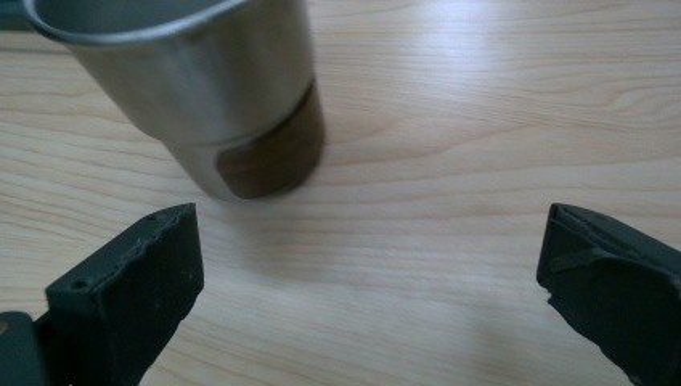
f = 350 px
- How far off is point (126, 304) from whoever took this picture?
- I'd say 2.4in.
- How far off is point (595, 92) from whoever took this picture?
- I'd say 6.4in.
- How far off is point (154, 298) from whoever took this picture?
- I'd say 2.7in.
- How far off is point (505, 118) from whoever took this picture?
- I'd say 6.4in.
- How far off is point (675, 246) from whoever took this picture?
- I'd say 4.8in.
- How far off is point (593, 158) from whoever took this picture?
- I'd say 5.7in.
